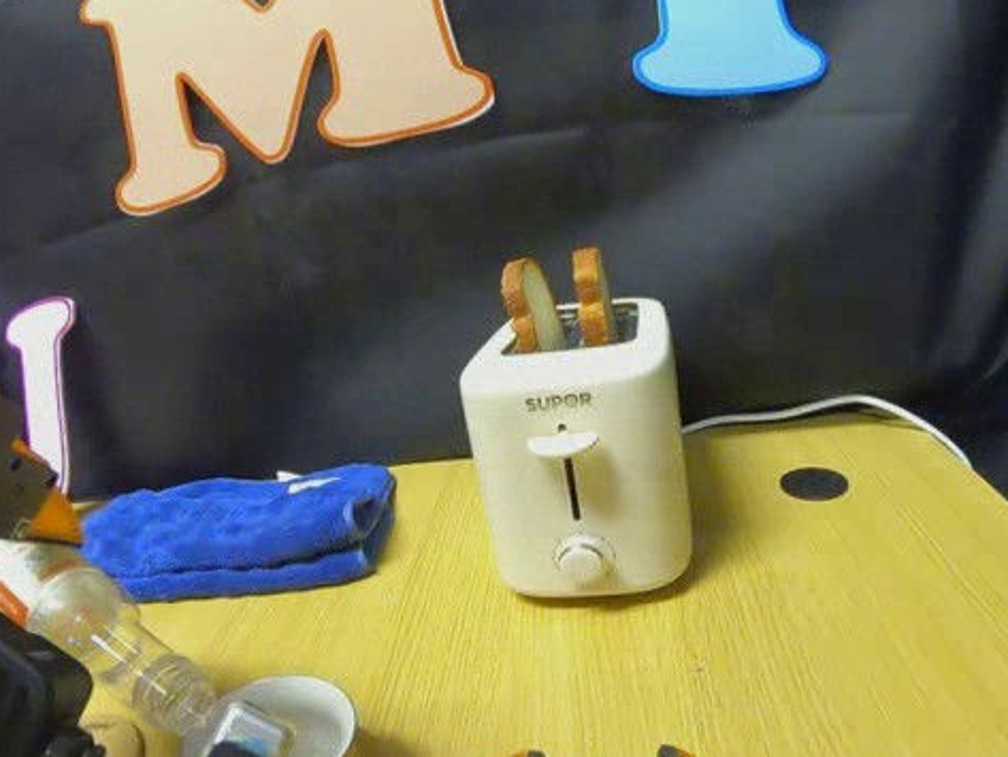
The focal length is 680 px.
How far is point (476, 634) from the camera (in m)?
0.411
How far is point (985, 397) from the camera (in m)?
0.599
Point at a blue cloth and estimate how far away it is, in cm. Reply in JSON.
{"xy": [220, 534], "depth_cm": 52.1}
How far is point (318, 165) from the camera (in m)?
0.537
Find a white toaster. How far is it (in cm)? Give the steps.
Position in the image: (570, 412)
Opposite edges: (477, 469), (681, 437)
Size in the image = √((681 - 477)² + (469 - 437)²) = 206 px
Physical size ≈ 12.1 cm
Depth = focal length · physical size / size in the image = 680 · 12.1 / 206 = 39.9 cm
